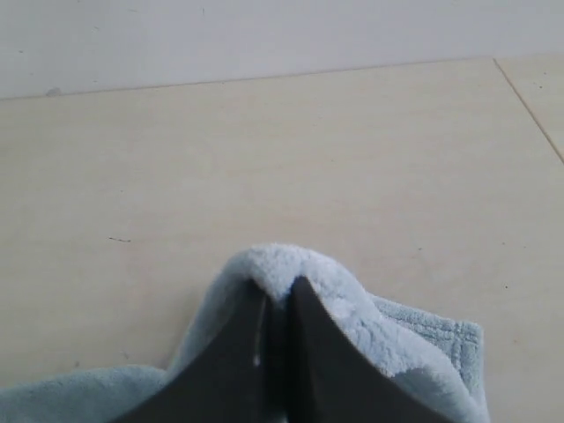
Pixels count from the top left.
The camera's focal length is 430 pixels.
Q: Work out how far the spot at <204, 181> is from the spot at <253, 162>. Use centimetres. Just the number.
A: 6.0
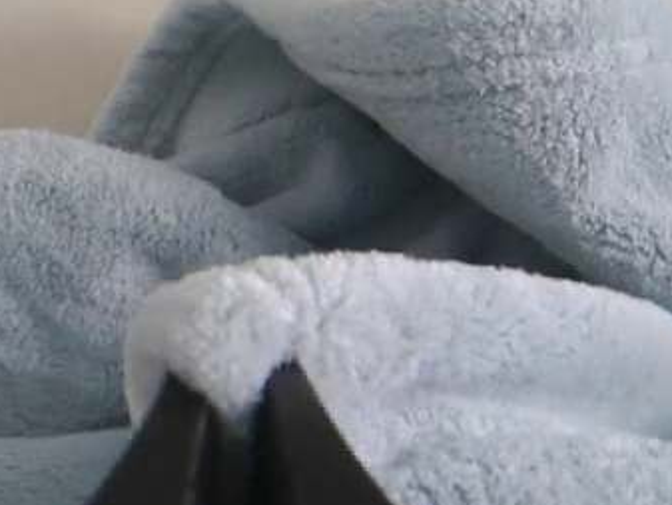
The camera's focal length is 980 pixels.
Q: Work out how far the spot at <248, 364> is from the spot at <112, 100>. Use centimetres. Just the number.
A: 19.1
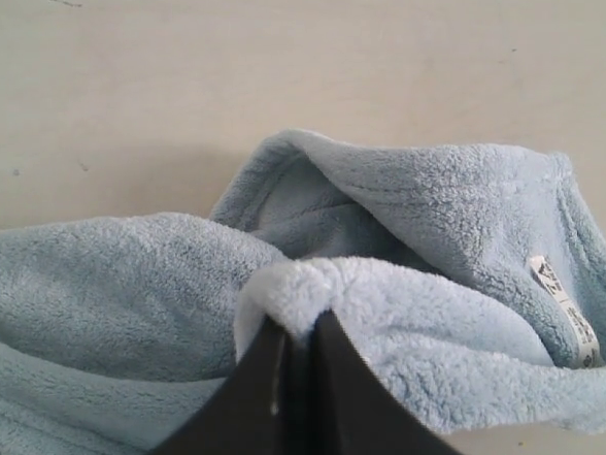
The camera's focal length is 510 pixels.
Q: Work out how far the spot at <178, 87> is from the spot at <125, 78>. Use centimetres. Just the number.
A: 3.3
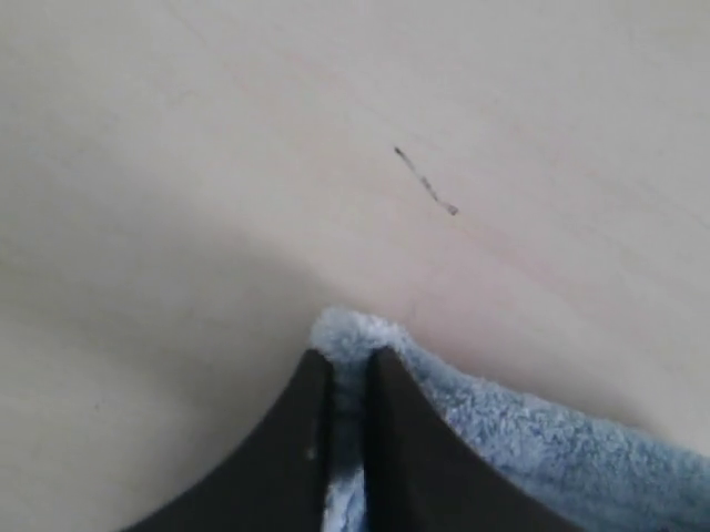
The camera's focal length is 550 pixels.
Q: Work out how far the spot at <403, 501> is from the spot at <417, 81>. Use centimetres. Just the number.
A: 8.8
